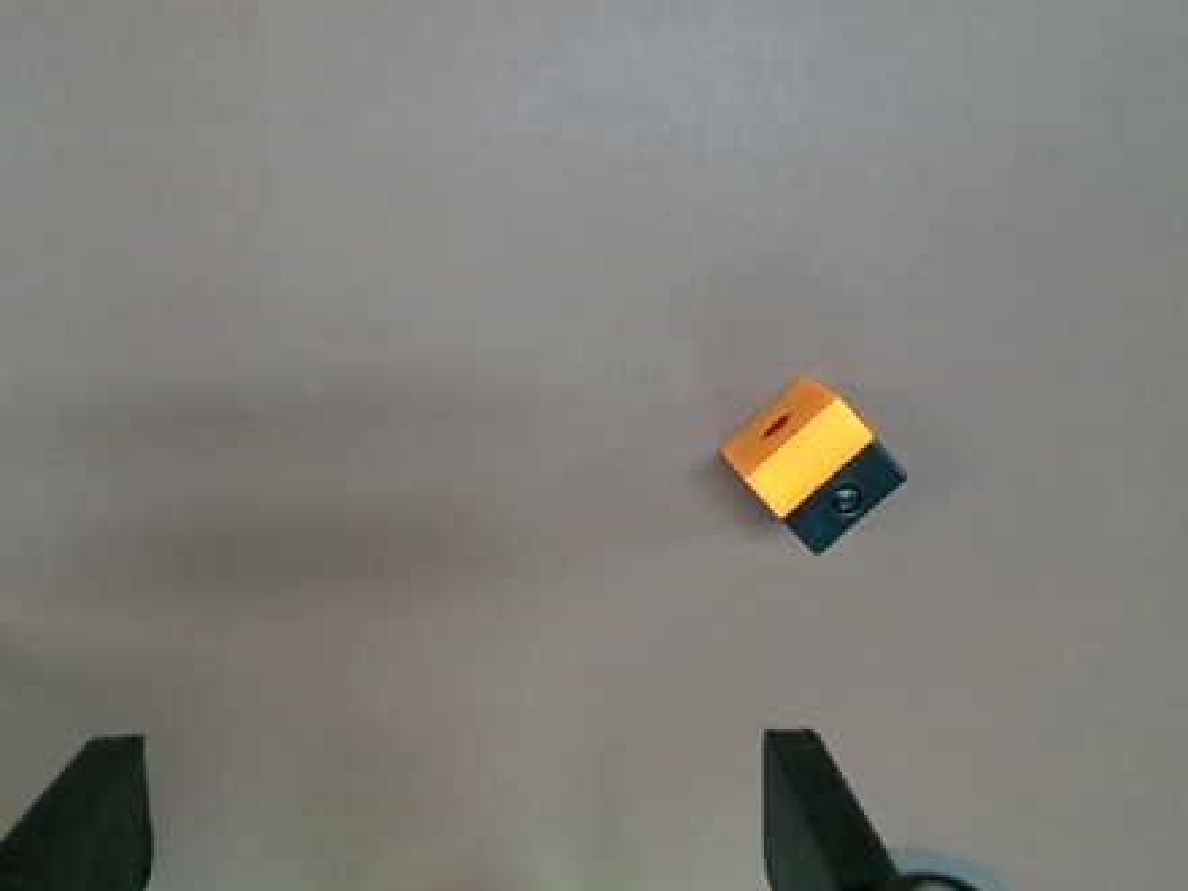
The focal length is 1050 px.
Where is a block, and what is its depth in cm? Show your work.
Position in the image: (808, 457)
Edge pixels: (764, 407), (861, 517)
Size in pixels = √((861 − 764)² + (517 − 407)²) = 147 px
True size ≈ 9.0 cm
Depth = focal length × true size ÷ size in pixels = 1050 × 9.0 ÷ 147 = 64.3 cm
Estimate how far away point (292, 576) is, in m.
0.678
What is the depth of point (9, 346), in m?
0.651
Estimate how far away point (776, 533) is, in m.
0.677
